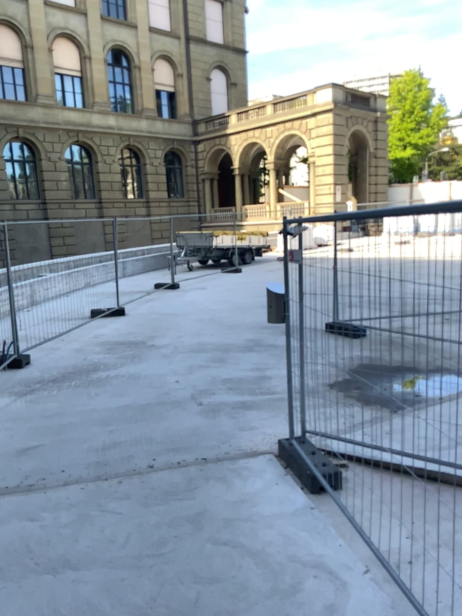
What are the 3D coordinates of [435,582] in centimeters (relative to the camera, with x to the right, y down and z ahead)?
(108, 148, 267)

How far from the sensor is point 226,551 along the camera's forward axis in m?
2.78

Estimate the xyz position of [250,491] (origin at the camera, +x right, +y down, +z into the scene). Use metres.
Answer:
(0.14, 1.33, 3.54)

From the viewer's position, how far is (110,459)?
424 cm

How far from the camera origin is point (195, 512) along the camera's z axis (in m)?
3.25

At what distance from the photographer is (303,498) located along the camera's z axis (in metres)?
3.41

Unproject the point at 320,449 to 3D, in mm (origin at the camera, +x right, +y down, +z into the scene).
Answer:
(762, 1259, 4285)

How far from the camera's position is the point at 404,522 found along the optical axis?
324 centimetres

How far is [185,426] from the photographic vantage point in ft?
16.4

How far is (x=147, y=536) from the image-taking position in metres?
2.99

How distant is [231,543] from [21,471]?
2.07 metres

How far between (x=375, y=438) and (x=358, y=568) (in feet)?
6.40

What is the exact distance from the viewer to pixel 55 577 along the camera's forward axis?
104 inches

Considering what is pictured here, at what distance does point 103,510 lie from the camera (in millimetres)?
3354
